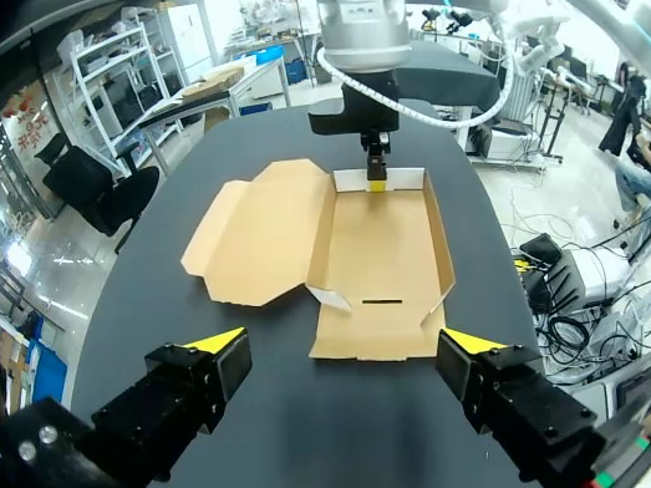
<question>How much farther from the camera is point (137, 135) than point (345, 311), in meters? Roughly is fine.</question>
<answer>1.92 m.</answer>
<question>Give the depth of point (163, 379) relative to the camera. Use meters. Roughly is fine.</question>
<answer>0.06 m.</answer>
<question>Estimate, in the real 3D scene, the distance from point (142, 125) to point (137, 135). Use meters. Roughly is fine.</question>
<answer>1.42 m.</answer>
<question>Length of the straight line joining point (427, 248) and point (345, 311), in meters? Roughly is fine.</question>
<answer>0.13 m.</answer>
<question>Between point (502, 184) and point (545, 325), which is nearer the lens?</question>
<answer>Point (545, 325).</answer>
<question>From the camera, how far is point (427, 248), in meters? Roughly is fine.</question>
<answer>0.32 m.</answer>
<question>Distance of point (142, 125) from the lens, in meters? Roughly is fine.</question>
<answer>1.26 m.</answer>
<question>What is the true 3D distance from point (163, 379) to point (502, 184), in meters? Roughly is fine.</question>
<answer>1.89 m.</answer>
